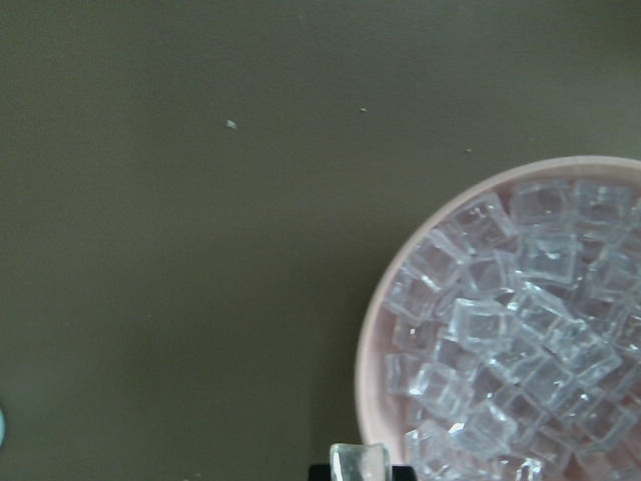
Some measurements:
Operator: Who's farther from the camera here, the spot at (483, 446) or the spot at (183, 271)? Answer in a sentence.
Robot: Between the spot at (483, 446) and the spot at (183, 271), the greater distance from the camera belongs to the spot at (183, 271).
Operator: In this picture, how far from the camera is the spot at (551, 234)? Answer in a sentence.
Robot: The picture puts the spot at (551, 234) at a depth of 21.7 centimeters.
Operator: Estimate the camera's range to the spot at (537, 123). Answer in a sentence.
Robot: The spot at (537, 123) lies at roughly 28.7 centimeters from the camera.
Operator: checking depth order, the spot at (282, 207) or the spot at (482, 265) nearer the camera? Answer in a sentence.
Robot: Between the spot at (482, 265) and the spot at (282, 207), the nearer to the camera turns out to be the spot at (482, 265).
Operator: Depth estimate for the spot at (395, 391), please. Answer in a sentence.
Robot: The estimated depth of the spot at (395, 391) from the camera is 25.3 centimeters.
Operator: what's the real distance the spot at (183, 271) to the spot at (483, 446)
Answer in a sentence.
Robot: Taking depth into account, the spot at (183, 271) and the spot at (483, 446) are 20.3 centimeters apart.
